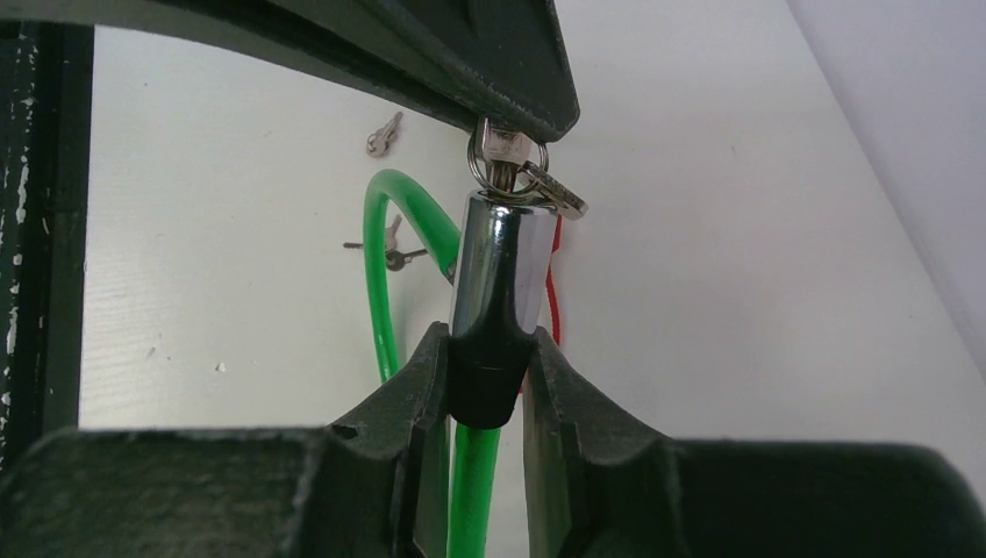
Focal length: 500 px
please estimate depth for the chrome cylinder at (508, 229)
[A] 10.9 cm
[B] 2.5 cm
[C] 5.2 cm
[A]
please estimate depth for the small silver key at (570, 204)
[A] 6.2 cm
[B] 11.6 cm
[B]
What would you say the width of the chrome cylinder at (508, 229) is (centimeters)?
2.0 cm.
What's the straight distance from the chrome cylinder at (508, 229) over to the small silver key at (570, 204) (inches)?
0.7 in.
